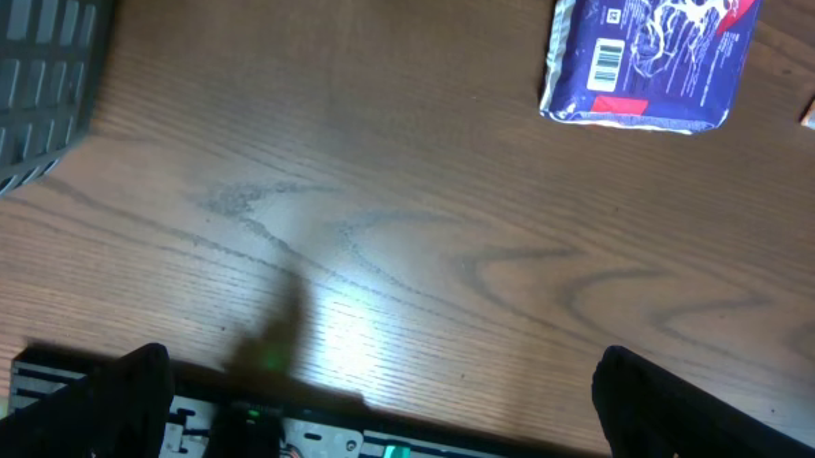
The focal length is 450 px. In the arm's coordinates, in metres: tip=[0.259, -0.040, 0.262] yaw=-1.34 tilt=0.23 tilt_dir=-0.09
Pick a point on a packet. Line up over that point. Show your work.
Packet: pixel (652, 34)
Where the gripper would land: (353, 175)
Gap right in the image ≈ 0.196 m
Gap up in the image ≈ 0.104 m
Image right, in the arm's axes = (cos(yaw), sin(yaw)) = (cos(-1.34), sin(-1.34)) = (0.229, -0.973)
Image up, in the arm's axes = (-sin(yaw), cos(yaw)) = (0.973, 0.229)
Move = gap right × image right + gap up × image up = 0.196 × (0.229, -0.973) + 0.104 × (0.973, 0.229) = (0.146, -0.167) m
New position = tip + move = (0.259, -0.040) + (0.146, -0.167) = (0.405, -0.207) m
Distance to move = √(0.146² + (-0.167)²) = 0.222 m
Already lined up (within 0.02 m)? 0.222 ≥ 0.02, so no
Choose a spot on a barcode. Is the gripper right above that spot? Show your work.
Barcode: pixel (610, 47)
Where the gripper would land: (353, 175)
Gap right in the image ≈ 0.168 m
Gap up in the image ≈ 0.096 m
Image right, in the arm's axes = (cos(yaw), sin(yaw)) = (cos(-1.34), sin(-1.34)) = (0.229, -0.973)
Image up, in the arm's axes = (-sin(yaw), cos(yaw)) = (0.973, 0.229)
Move = gap right × image right + gap up × image up = 0.168 × (0.229, -0.973) + 0.096 × (0.973, 0.229) = (0.132, -0.141) m
New position = tip + move = (0.259, -0.040) + (0.132, -0.141) = (0.391, -0.181) m
Distance to move = √(0.132² + (-0.141)²) = 0.193 m
Lined up (within 0.02 m)? 0.193 ≥ 0.02, so no
